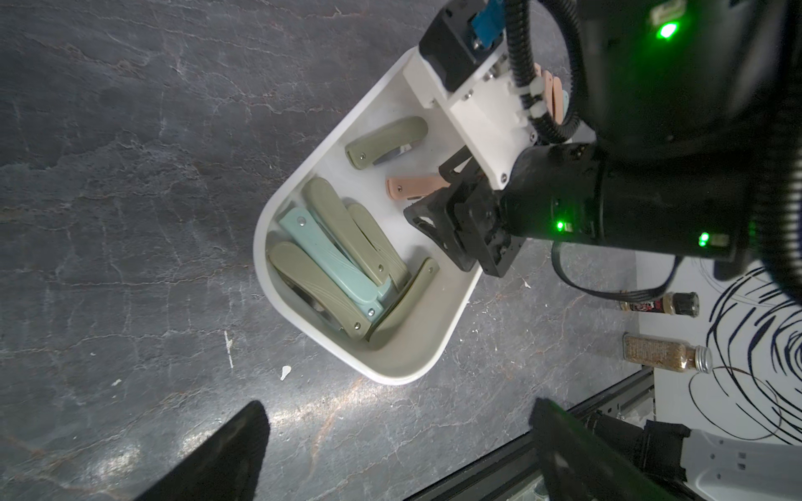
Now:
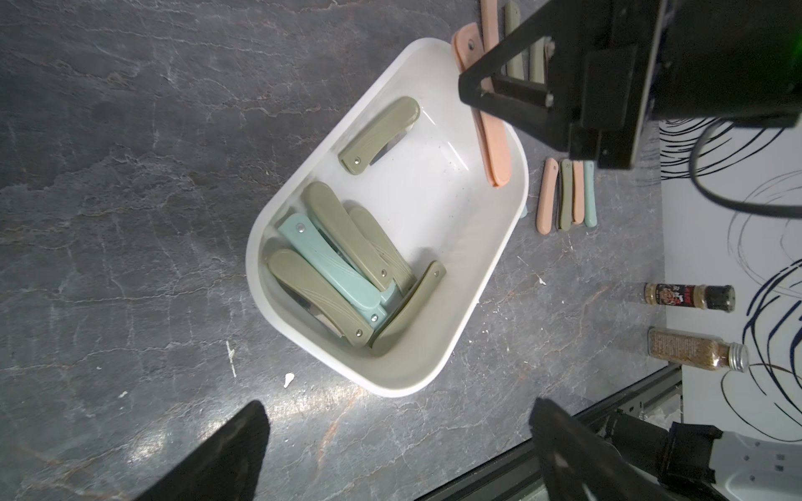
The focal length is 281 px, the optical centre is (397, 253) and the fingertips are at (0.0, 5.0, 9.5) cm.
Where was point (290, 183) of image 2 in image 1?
[294, 177]
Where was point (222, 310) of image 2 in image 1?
[221, 299]
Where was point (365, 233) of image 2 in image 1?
[362, 229]
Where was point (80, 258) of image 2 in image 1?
[79, 241]
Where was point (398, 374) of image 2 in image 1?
[396, 365]
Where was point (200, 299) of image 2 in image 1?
[200, 288]
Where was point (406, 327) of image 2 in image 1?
[402, 321]
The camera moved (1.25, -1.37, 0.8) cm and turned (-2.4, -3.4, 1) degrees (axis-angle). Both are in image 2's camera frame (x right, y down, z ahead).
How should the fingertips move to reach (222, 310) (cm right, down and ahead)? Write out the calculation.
In image 1: (221, 299)
Lens distortion: small
Without the rotation = (221, 299) rotated by (2.4, 3.4, -1) degrees = (245, 288)
Parallax in x = 245 − 222 = 23 px
Pixels from centre = 245 − 397 = -152 px
Depth = (focal length × move right − pixels from centre × move ahead) ÷ parallax = (281 × 1.25 − (-152) × 0.8) ÷ 23 = (351.25 − (-121.6)) ÷ 23 = 472.85 ÷ 23 = 20.6 cm
Right of the camera ≈ -12.8 cm
Down from the camera ≈ 3.9 cm
Offset = (right, down, depth) − fingertips = (-12.8, 3.9, 20.6) − (0.0, 5.0, 9.5) = (-12.8, -1.1, 11.1) cm
Between the fingers? no
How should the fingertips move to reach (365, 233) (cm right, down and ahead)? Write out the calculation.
In image 1: (362, 229)
Lens distortion: small
Without the rotation = (362, 229) rotated by (2.4, 3.4, -1) degrees = (378, 218)
Parallax in y = 218 − 233 = -15 px
Pixels from centre = 218 − 253 = -35 px
Depth = (focal length × move down − pixels from centre × move ahead) ÷ parallax = (281 × (-1.37) − (-35) × 0.8) ÷ (-15) = (-384.97 − (-28)) ÷ (-15) = -356.97 ÷ (-15) = 23.8 cm
Right of the camera = (x − centre x) × depth ÷ focal length = (365 − 397) × 23.8 ÷ 281 = -2.7 cm
Down from the camera = (y − centre y) × depth ÷ focal length = (233 − 253) × 23.8 ÷ 281 = -1.7 cm
Offset = (right, down, depth) − fingertips = (-2.7, -1.7, 23.8) − (0.0, 5.0, 9.5) = (-2.7, -6.7, 14.3) cm
Between the fingers? no
